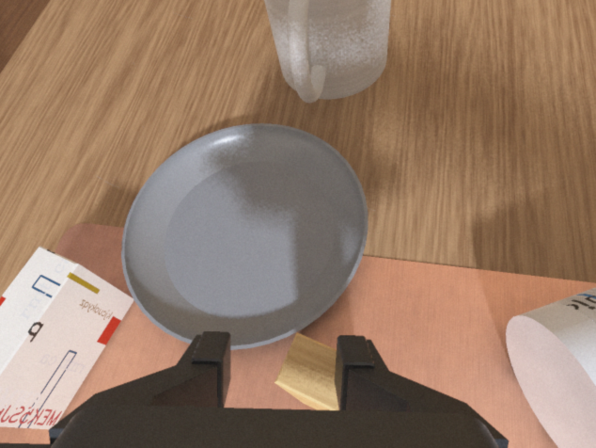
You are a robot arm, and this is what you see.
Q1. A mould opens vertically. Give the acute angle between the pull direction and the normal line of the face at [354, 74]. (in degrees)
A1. 89 deg.

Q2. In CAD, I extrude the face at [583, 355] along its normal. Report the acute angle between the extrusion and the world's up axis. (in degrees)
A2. 17 deg.

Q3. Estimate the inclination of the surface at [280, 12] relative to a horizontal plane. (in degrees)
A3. 89 deg.

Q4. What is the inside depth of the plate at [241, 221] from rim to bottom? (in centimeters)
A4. 1.5 centimeters.

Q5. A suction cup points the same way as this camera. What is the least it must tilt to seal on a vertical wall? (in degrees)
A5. 61 deg.

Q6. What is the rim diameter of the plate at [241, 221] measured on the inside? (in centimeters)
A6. 13.9 centimeters.

